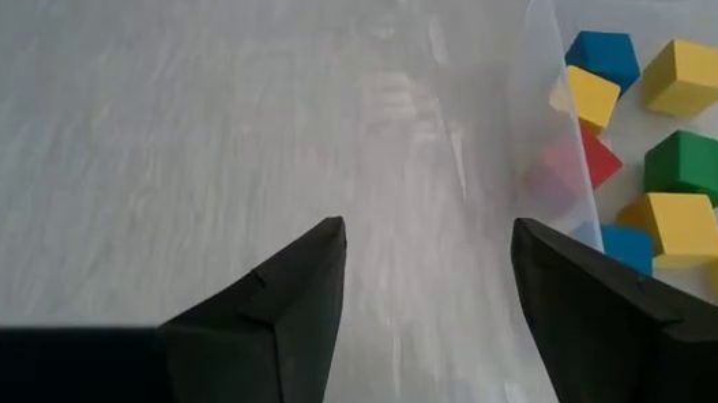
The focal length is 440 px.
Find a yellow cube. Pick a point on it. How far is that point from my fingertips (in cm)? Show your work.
Where the fingertips would meet: at (426, 245), depth ≈ 10.9 cm
Yellow cube: at (685, 78), depth ≈ 24.1 cm
Ahead = object depth - fingertip depth = 24.1 - 10.9 = 13.2 cm
Right of the fingertips ≈ 15.6 cm
Down from the fingertips ≈ -6.9 cm
Straight-line distance = sqrt(ahead^2 + right^2 + down^2) = sqrt(13.2^2 + 15.6^2 + (-6.9)^2) = 21.6 cm
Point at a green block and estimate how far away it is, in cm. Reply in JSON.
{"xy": [691, 159], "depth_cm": 21.7}
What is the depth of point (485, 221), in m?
0.23
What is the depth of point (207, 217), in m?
0.23
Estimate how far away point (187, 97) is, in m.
0.26
